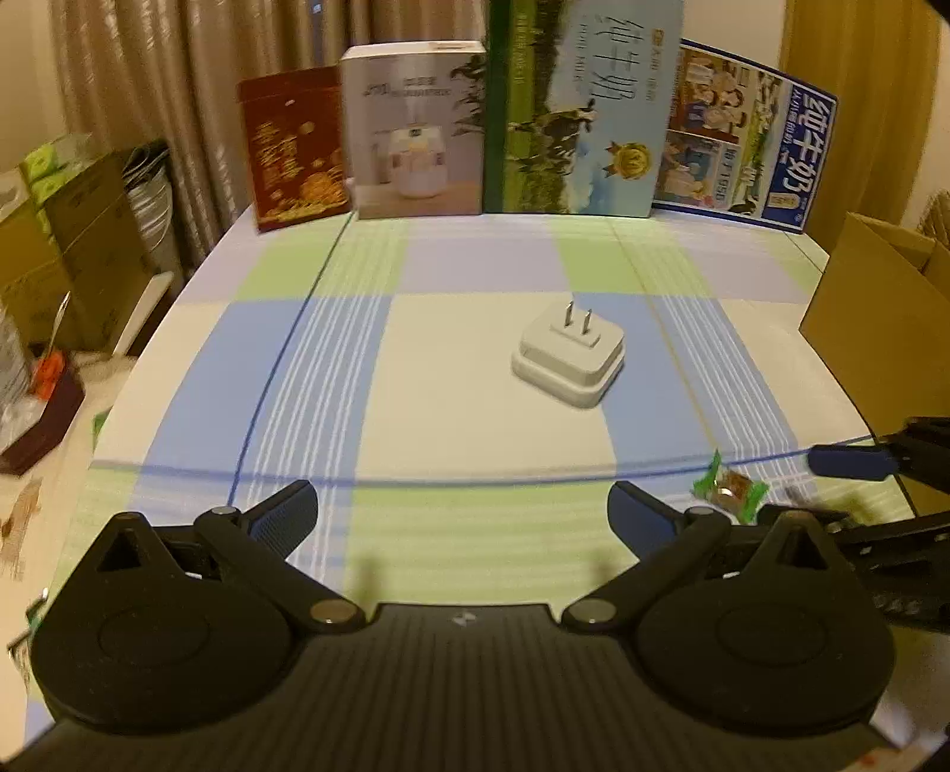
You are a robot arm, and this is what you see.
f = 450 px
### Given that the green-wrapped candy won't move, must the white plug adapter go left or right to reach it?
right

### Quick one: the white plug adapter wider than 4 in? (yes/no)
No

### For the green-wrapped candy to reach the white plug adapter, which vertical direction in the image does it need to move?
up

